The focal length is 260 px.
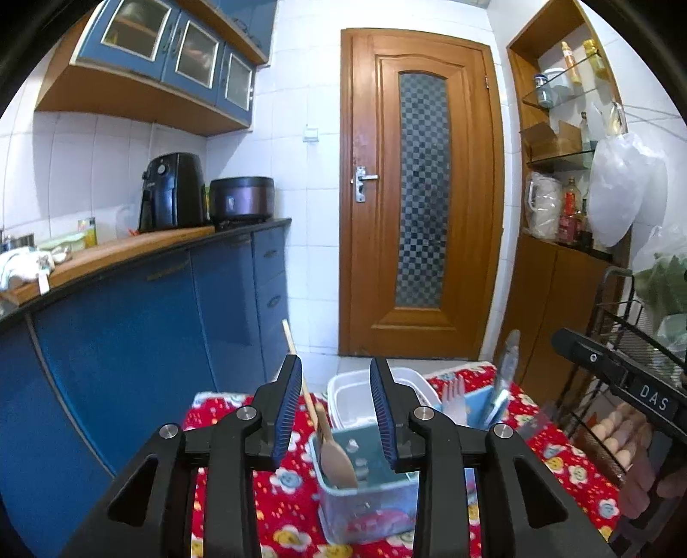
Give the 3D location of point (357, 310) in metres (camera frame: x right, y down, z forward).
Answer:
(0.104, 0.087, 1.423)

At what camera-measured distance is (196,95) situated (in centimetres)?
68.3

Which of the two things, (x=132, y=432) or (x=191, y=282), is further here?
(x=191, y=282)

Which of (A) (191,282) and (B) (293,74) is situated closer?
(A) (191,282)

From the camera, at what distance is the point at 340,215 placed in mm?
1276

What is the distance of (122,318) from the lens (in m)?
0.389

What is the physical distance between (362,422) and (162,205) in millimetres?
856

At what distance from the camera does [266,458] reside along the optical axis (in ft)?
0.206

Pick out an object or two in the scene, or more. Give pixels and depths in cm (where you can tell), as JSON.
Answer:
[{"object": "white plastic fork", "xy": [455, 398], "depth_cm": 20.9}, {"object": "grey utensil handle", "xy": [507, 365], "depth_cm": 21.7}, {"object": "pale blue utensil holder", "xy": [364, 506], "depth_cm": 14.4}, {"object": "red flowered cloth", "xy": [558, 468]}, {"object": "wooden spoon", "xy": [330, 442], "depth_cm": 13.9}, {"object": "white plastic basket", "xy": [356, 395], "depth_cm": 35.2}]

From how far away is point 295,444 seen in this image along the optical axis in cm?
31.8

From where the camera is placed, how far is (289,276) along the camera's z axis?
1.439m

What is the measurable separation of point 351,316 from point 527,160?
4.111ft

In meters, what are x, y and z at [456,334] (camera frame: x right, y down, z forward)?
(0.676, 0.227, 1.404)

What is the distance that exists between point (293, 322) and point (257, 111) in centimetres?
123.1

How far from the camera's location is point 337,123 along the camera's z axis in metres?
1.140

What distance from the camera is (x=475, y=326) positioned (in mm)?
1373

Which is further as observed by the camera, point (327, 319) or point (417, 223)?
point (327, 319)

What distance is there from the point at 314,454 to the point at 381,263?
1.218 metres
